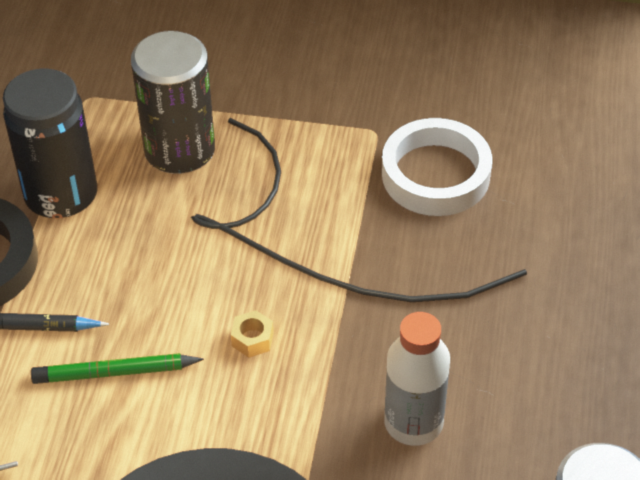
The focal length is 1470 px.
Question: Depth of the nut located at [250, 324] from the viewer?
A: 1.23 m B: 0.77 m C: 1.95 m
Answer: A

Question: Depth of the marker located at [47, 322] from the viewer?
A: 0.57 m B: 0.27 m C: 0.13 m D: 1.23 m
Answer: D

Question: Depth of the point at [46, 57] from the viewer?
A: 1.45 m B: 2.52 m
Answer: A

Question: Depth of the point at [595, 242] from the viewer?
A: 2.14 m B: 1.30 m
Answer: B

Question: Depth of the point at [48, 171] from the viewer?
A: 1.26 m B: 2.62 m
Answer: A

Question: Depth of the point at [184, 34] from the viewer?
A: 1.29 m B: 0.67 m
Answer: A

